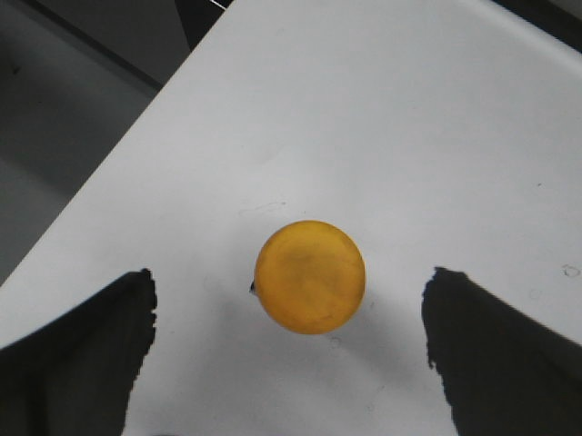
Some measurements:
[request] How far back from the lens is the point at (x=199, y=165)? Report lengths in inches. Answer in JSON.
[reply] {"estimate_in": 9.3}
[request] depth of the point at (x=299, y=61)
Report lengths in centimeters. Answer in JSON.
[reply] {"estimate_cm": 25.2}
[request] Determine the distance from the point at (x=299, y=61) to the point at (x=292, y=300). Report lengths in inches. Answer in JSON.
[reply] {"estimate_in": 6.0}
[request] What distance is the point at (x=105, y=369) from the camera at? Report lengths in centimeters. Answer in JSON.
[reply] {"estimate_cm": 9.4}
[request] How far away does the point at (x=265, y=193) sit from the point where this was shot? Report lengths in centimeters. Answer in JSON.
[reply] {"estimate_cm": 23.4}
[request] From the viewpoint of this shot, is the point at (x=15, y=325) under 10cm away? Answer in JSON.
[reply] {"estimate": false}
